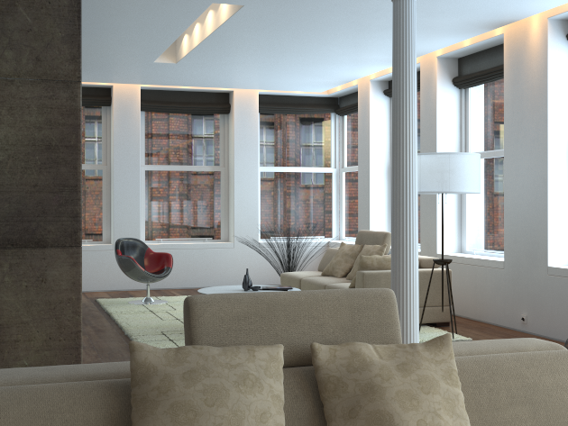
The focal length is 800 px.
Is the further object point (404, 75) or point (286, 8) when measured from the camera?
point (286, 8)

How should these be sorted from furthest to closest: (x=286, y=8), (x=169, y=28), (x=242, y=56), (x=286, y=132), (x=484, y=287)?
(x=286, y=132)
(x=242, y=56)
(x=484, y=287)
(x=169, y=28)
(x=286, y=8)

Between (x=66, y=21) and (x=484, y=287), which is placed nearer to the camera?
(x=66, y=21)

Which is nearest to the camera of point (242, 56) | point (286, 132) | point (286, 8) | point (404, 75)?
point (404, 75)

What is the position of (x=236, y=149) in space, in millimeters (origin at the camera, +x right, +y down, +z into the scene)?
(-723, -977, 12173)

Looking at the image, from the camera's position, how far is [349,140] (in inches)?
504

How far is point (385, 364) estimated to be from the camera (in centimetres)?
270

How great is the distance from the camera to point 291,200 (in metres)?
12.8

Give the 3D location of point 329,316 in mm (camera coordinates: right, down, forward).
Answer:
(161, 366, 2835)

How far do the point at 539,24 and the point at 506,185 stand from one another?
1605mm

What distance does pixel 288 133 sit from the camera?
12828mm

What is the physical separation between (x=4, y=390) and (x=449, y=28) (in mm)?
6468

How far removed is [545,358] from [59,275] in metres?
2.92

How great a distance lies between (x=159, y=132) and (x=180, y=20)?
479 centimetres

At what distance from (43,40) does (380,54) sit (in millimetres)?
5260

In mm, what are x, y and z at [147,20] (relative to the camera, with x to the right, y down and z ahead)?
(-1287, -1818, 7485)

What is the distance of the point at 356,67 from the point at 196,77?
2245mm

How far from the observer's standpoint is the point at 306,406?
8.75 ft

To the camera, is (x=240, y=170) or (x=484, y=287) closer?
(x=484, y=287)

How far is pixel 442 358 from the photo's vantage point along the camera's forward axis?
2783 millimetres

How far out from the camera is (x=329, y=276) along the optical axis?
31.3ft

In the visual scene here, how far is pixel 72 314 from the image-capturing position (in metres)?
4.82

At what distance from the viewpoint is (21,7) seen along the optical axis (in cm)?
471
